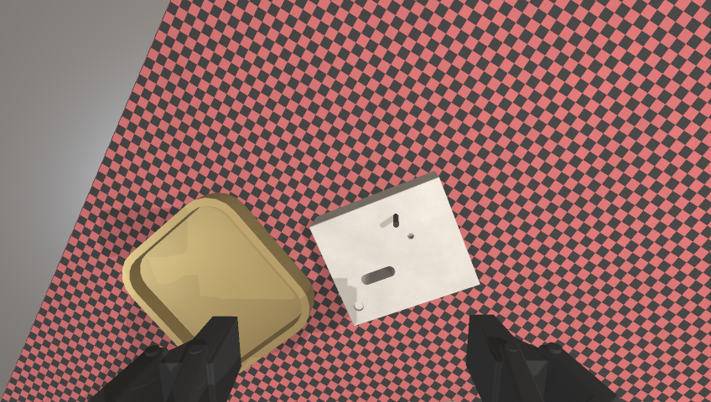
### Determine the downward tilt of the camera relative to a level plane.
76 degrees.

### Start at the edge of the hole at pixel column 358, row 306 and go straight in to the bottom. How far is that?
0.3 cm.

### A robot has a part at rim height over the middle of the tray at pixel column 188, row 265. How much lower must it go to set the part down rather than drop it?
1.7 cm.

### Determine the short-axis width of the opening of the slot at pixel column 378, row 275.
1.0 cm.

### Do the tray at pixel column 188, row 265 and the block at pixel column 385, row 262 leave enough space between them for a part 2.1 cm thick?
Yep.

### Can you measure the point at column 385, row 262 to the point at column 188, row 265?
20.5 cm.

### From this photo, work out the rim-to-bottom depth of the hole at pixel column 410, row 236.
0.9 cm.

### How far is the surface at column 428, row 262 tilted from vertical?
90 degrees.

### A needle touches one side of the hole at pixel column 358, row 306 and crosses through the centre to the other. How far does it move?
0.9 cm.

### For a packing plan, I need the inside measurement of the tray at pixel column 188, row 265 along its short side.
13.2 cm.

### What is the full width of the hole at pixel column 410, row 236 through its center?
0.6 cm.

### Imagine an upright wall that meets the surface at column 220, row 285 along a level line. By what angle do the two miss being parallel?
90 degrees.

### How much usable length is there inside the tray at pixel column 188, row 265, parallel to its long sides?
14.8 cm.

